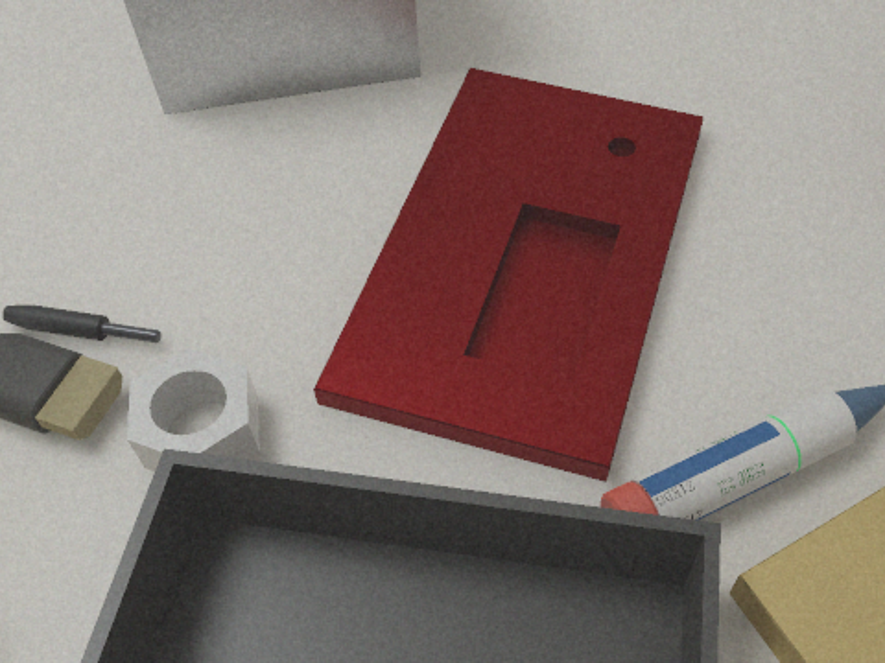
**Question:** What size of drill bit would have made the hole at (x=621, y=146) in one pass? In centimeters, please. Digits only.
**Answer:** 1.0

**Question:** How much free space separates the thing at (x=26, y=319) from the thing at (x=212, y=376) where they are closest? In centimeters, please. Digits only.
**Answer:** 1.8

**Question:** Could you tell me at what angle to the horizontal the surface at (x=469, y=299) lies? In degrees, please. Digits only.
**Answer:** 0

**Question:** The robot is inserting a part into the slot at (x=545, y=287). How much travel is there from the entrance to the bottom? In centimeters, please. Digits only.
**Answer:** 0.7

